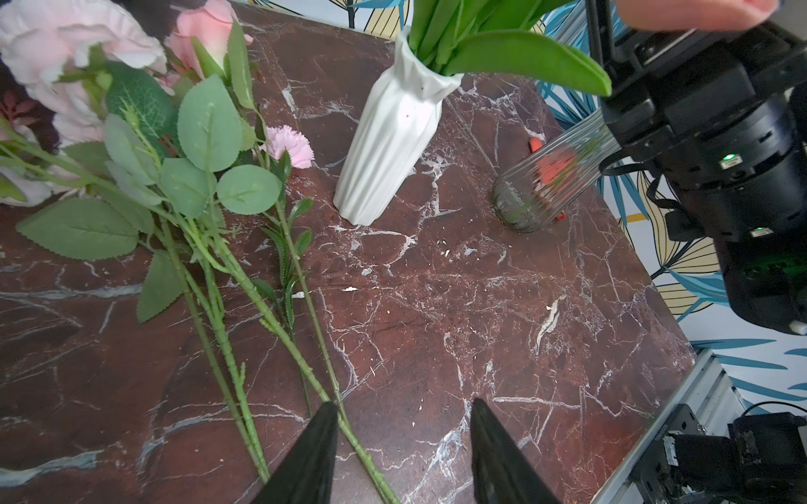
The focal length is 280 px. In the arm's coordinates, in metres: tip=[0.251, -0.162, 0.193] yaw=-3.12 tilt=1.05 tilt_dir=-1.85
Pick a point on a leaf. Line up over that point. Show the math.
Leaf: at (80, 228)
Where the gripper would land: (304, 415)
Error right in the picture ≈ -0.187 m
Error up in the picture ≈ 0.116 m
Picture right, in the arm's axes = (cos(yaw), sin(yaw)) = (cos(-3.12), sin(-3.12)) = (-1.000, -0.022)
Picture up, in the arm's axes = (-sin(yaw), cos(yaw)) = (0.022, -1.000)
Move = error right × picture right + error up × picture up = -0.187 × (-1.000, -0.022) + 0.116 × (0.022, -1.000) = (0.190, -0.112) m
Target = tip + move = (0.251, -0.162) + (0.190, -0.112) = (0.441, -0.274) m
Length of the move = √(0.190² + (-0.112)²) = 0.221 m
Lined up before the move (within 0.02 m)? 0.221 ≥ 0.02, so no
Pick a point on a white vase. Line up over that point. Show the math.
White vase: at (399, 121)
Where the gripper would land: (304, 415)
Error right in the picture ≈ 0.012 m
Error up in the picture ≈ 0.179 m
Picture right, in the arm's axes = (cos(yaw), sin(yaw)) = (cos(-3.12), sin(-3.12)) = (-1.000, -0.022)
Picture up, in the arm's axes = (-sin(yaw), cos(yaw)) = (0.022, -1.000)
Move = error right × picture right + error up × picture up = 0.012 × (-1.000, -0.022) + 0.179 × (0.022, -1.000) = (-0.008, -0.179) m
Target = tip + move = (0.251, -0.162) + (-0.008, -0.179) = (0.243, -0.341) m
Length of the move = √((-0.008)² + (-0.179)²) = 0.179 m
Lined up before the move (within 0.02 m)? 0.179 ≥ 0.02, so no
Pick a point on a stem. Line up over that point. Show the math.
Stem: at (166, 238)
Where the gripper would land: (304, 415)
Error right in the picture ≈ -0.124 m
Error up in the picture ≈ 0.107 m
Picture right, in the arm's axes = (cos(yaw), sin(yaw)) = (cos(-3.12), sin(-3.12)) = (-1.000, -0.022)
Picture up, in the arm's axes = (-sin(yaw), cos(yaw)) = (0.022, -1.000)
Move = error right × picture right + error up × picture up = -0.124 × (-1.000, -0.022) + 0.107 × (0.022, -1.000) = (0.126, -0.104) m
Target = tip + move = (0.251, -0.162) + (0.126, -0.104) = (0.377, -0.266) m
Length of the move = √(0.126² + (-0.104)²) = 0.163 m
Lined up before the move (within 0.02 m)? 0.163 ≥ 0.02, so no
